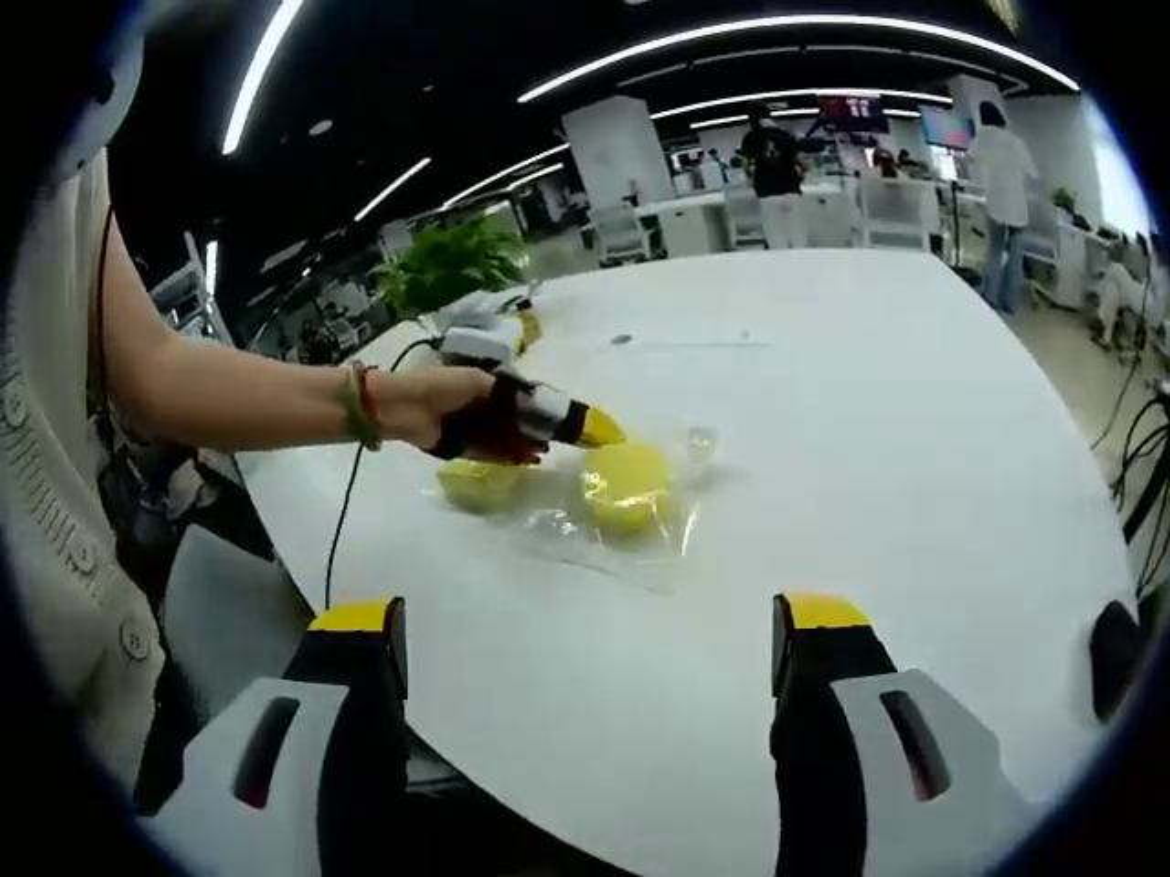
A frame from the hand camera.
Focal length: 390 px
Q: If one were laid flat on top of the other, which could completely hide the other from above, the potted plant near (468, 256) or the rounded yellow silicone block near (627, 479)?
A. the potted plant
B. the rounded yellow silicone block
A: A
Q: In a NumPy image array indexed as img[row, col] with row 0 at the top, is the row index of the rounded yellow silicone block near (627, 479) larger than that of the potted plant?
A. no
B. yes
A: B
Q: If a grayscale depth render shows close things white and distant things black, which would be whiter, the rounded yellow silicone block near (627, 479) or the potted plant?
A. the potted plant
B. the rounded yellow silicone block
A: B
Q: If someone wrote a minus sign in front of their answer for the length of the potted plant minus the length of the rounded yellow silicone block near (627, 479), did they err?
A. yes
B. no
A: A
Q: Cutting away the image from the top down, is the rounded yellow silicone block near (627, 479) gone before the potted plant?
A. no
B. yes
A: A
